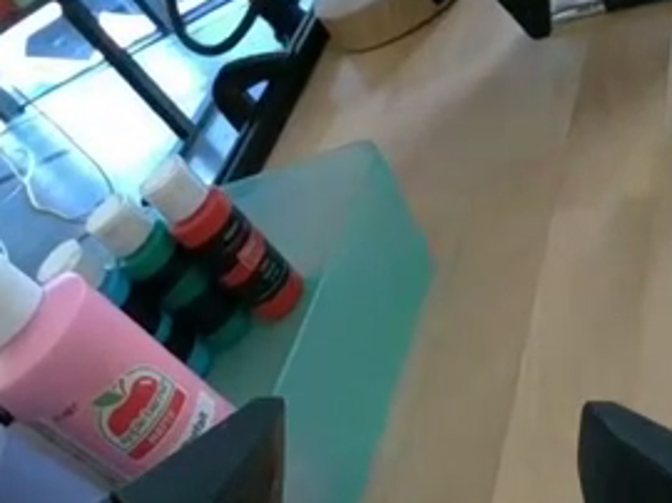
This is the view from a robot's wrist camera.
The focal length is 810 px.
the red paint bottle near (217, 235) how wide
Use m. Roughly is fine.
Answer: About 0.03m
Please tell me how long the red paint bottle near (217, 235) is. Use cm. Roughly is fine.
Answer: About 10cm
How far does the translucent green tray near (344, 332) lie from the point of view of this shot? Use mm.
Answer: About 324mm
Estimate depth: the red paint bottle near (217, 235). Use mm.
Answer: About 407mm
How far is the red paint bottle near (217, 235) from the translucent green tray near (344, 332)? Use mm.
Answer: About 114mm
